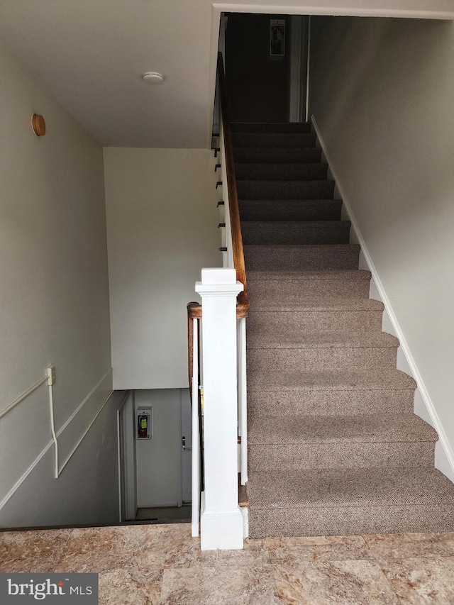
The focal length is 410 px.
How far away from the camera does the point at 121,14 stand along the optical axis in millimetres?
1818

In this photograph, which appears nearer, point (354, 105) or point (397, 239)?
point (397, 239)

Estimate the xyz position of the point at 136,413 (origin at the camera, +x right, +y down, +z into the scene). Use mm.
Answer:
(-1123, 1374, 5141)

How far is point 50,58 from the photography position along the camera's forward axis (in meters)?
2.19

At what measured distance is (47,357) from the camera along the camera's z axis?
2.56 metres

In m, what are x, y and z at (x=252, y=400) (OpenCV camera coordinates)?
(0.14, 0.52, 2.20)

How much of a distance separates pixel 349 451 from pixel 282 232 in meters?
1.81

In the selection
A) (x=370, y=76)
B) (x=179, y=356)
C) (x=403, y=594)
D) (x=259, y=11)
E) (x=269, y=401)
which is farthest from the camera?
(x=179, y=356)

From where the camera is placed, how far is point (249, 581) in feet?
4.87

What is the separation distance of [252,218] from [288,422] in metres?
1.86

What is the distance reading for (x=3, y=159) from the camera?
2.04 meters

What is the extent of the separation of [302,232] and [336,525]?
2155 mm

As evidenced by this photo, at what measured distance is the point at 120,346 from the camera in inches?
167

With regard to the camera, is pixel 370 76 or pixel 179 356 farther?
pixel 179 356

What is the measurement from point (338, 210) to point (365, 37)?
4.02ft

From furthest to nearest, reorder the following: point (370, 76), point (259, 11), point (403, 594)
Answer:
point (370, 76)
point (259, 11)
point (403, 594)

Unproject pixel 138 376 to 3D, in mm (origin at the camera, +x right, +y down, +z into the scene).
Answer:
(-916, 766, 4297)

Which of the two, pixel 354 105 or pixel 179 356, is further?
pixel 179 356

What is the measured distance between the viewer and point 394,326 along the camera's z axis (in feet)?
8.20

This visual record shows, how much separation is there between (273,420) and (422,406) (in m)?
0.79

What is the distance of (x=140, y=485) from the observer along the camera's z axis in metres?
5.29

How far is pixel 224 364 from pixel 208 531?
66 cm

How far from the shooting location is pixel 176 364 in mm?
4336
